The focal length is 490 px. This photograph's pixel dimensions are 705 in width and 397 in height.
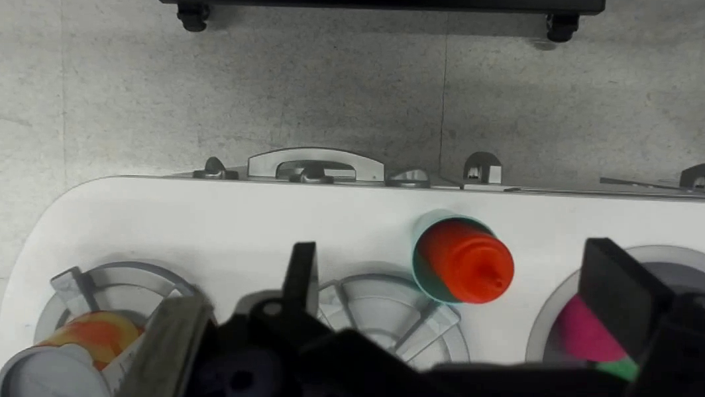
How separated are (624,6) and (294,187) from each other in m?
0.664

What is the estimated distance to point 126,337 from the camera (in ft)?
1.006

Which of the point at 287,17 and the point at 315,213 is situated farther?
the point at 287,17

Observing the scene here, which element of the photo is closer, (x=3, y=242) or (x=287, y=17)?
(x=287, y=17)

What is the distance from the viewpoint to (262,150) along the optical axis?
2.622ft

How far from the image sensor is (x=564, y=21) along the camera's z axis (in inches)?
27.25

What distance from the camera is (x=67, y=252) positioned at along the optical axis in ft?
1.149

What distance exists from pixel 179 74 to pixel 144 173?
173 millimetres

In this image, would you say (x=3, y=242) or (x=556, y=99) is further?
(x=3, y=242)

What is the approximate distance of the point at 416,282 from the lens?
12.11 inches

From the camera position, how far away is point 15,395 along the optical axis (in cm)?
28.1

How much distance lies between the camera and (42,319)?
348 millimetres

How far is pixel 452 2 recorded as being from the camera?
67.0 centimetres

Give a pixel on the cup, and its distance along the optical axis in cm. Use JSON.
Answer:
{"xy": [425, 226], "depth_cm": 30.7}

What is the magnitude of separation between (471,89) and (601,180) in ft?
0.811

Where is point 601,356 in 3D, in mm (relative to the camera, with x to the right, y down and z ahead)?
(163, 103, 312)

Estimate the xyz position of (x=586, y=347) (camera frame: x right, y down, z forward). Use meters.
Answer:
(0.155, 0.099, 0.317)

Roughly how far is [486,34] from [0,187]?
84.1 centimetres
